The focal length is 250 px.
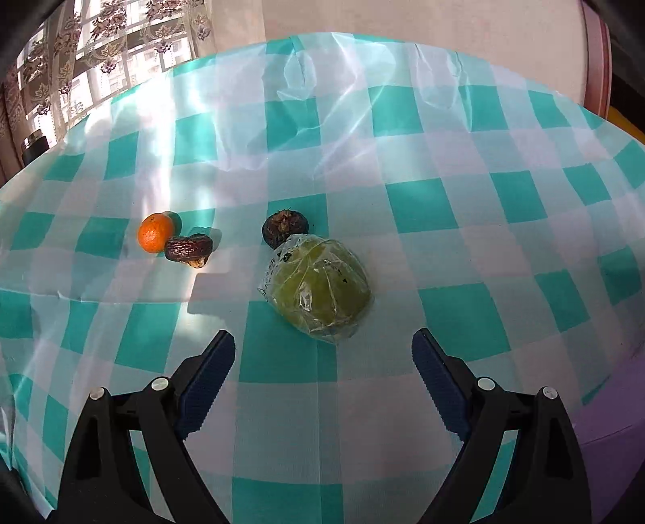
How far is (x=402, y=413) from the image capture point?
10.7cm

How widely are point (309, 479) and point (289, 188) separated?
9.23 inches

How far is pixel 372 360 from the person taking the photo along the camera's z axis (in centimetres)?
12.9

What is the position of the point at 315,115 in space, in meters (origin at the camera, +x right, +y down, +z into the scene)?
(-0.009, -0.153, 0.217)

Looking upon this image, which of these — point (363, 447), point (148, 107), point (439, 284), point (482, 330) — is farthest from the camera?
point (148, 107)

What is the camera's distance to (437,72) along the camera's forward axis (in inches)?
7.30

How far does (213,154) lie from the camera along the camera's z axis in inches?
8.93

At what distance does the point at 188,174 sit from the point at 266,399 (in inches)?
9.27

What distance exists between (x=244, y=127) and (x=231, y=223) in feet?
0.333

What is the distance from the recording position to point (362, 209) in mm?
212

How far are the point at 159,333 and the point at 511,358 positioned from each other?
9.46 inches

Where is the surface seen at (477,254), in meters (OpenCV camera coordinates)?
(0.122, -0.010, 0.171)

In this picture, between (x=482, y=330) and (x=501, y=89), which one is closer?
(x=482, y=330)

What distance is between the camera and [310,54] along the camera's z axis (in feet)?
0.588

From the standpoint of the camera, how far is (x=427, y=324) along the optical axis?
0.140 m

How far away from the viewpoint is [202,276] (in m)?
0.181

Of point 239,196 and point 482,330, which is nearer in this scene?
point 482,330
